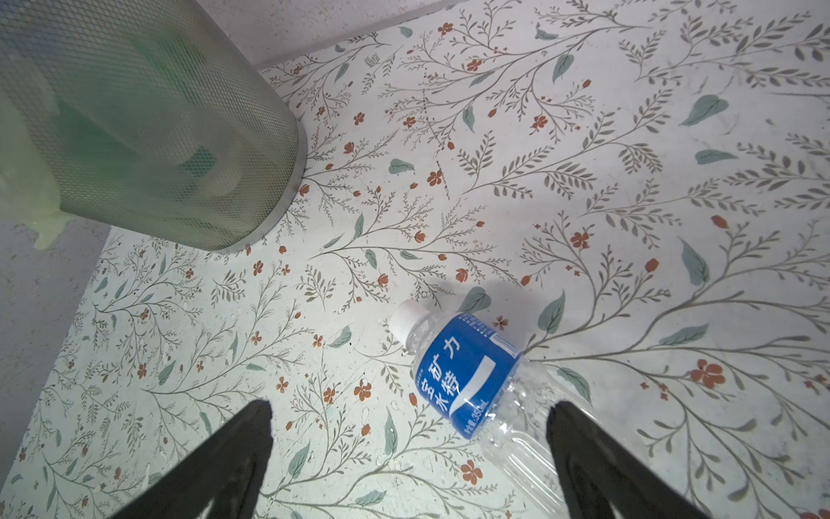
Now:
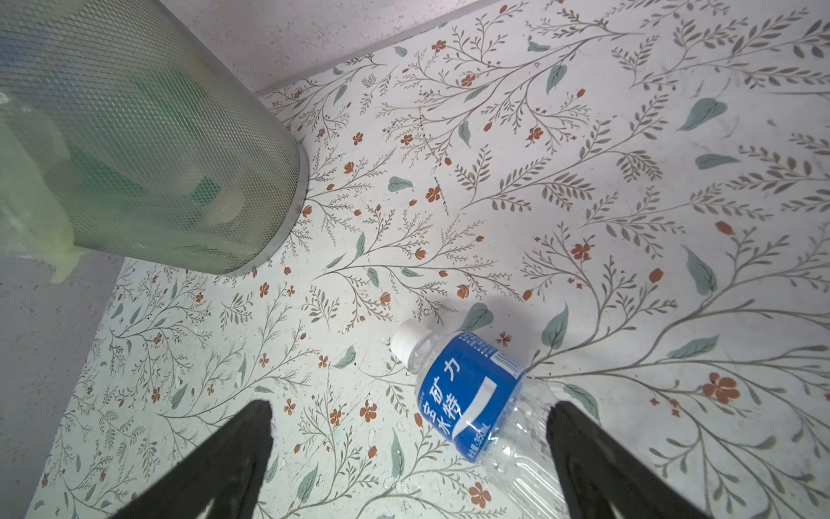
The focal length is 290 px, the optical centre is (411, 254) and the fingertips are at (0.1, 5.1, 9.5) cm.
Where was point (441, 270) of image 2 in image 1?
[440, 254]
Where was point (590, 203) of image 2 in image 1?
[591, 193]
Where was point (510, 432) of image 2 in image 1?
[506, 411]
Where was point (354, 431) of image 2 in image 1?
[347, 409]
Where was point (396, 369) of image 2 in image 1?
[392, 349]
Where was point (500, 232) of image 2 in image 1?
[501, 218]
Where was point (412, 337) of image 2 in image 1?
[410, 318]
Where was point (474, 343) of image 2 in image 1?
[473, 323]
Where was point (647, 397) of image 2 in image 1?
[638, 381]
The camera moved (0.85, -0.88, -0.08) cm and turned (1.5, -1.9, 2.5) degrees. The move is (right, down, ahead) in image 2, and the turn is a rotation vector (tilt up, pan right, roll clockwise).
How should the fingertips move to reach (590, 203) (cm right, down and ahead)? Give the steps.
In image 1: (591, 193)
Lens distortion: small
With the camera's turn undone = (591, 193) rotated by (-1.5, 1.9, -2.5) degrees = (601, 192)
Disparity in x = 601 - 590 = 11 px
Pixels from centre = 601 - 411 = 190 px
Depth = (focal length × move right - pixels from centre × move ahead) / disparity = (290 × 0.85 - 190 × (-0.08)) / 11 = (246.5 - (-15.2)) / 11 = 261.7 / 11 = 23.8 cm
Right of the camera ≈ 14.8 cm
Down from the camera ≈ -3.8 cm
From the fingertips = (right, down, depth) - fingertips = (14.8, -3.8, 23.8) - (0.1, 5.1, 9.5) = (14.7, -8.9, 14.3) cm
Would closing now pinch that exact spot? no
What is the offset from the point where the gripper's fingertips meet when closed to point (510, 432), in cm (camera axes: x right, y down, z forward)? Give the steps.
In image 1: (506, 411)
Lens distortion: small, but non-square pixels can throw off triangulation
Estimated depth ≈ 21.2 cm
Right of the camera ≈ 7.2 cm
Down from the camera ≈ 12.1 cm
From the fingertips = (right, down, depth) - fingertips = (7.2, 12.1, 21.2) - (0.1, 5.1, 9.5) = (7.1, 7.0, 11.7) cm
Would closing now pinch that exact spot? no
